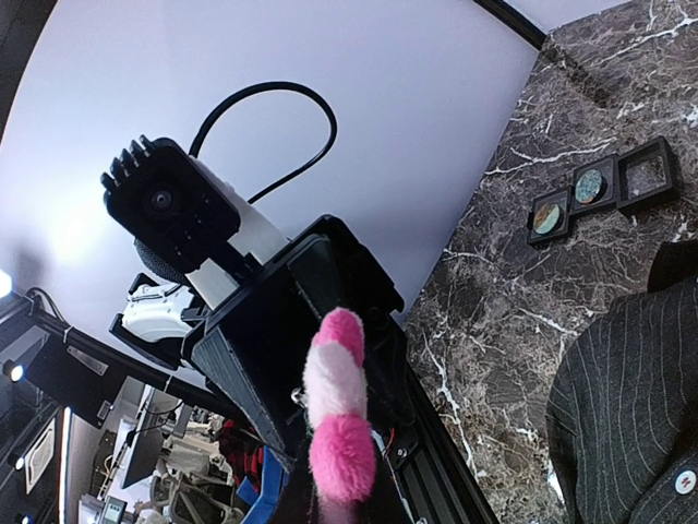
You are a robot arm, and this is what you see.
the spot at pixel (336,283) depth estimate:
136 mm.
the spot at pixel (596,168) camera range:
364 mm.
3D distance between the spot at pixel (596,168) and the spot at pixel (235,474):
951 mm.
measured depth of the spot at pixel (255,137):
608 mm.
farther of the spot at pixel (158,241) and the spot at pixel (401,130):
The spot at pixel (401,130).
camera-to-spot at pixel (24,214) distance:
580 mm.
